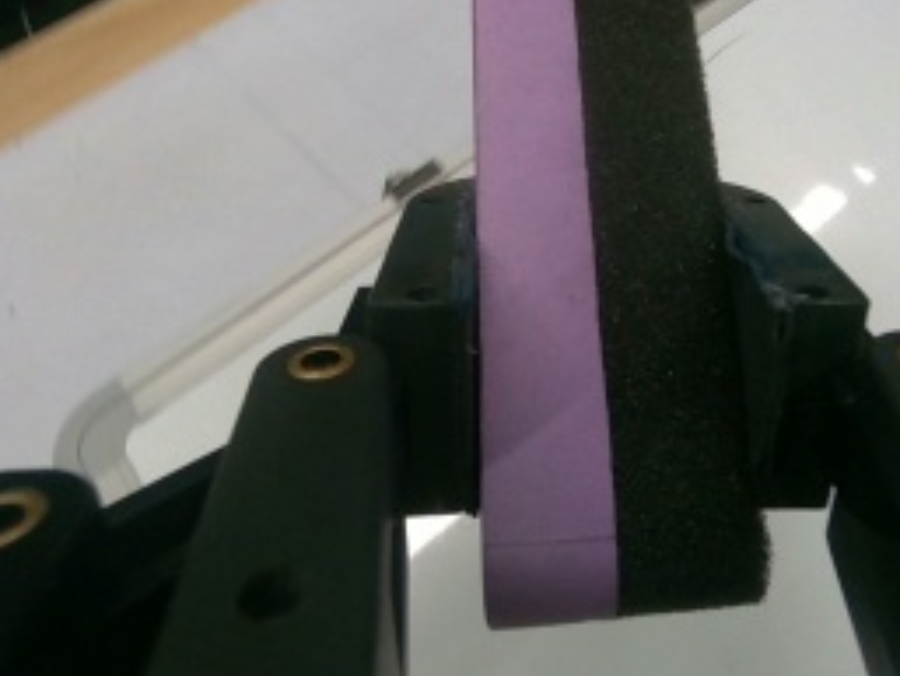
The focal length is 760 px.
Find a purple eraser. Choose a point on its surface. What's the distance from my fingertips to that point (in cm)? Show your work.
Where the fingertips would meet: pixel (580, 262), depth ≈ 10.8 cm
Purple eraser: pixel (548, 523), depth ≈ 8.5 cm
Ahead = object depth - fingertip depth = 8.5 - 10.8 = -2.3 cm
Right of the fingertips ≈ -0.5 cm
Down from the fingertips ≈ 3.0 cm
Total distance = sqrt(ahead^2 + right^2 + down^2) = sqrt((-2.3)^2 + (-0.5)^2 + 3.0^2) = 3.8 cm
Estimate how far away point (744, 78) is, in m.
0.257
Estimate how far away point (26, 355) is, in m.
0.237
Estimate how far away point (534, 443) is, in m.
0.088
